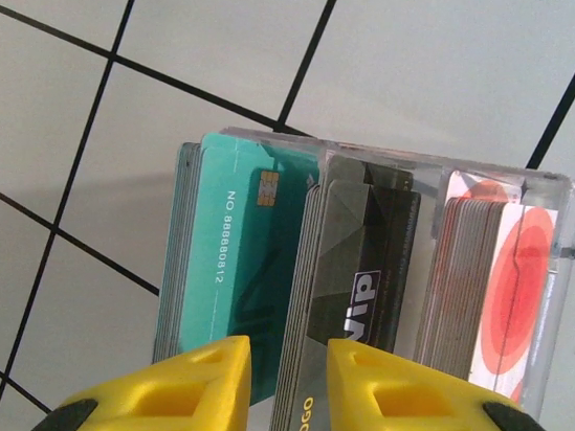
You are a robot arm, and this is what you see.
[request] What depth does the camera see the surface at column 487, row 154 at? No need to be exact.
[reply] 16 cm or so.
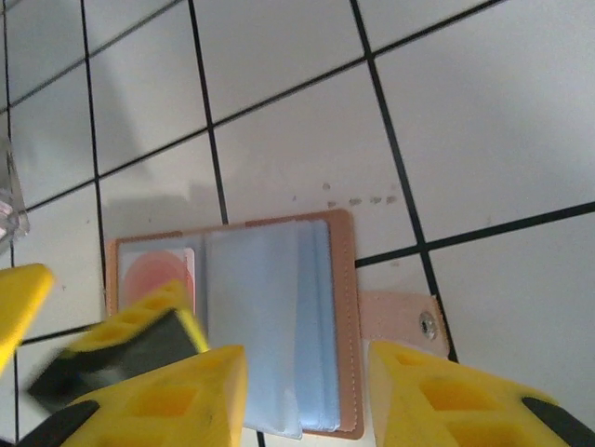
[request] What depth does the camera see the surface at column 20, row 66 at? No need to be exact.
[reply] 31 cm or so.
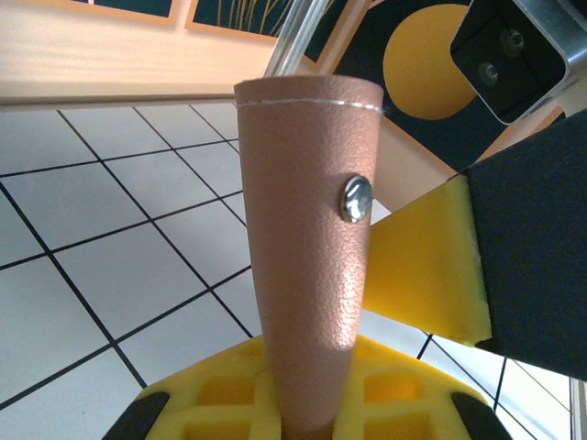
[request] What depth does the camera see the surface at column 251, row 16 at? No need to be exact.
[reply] 62 cm or so.
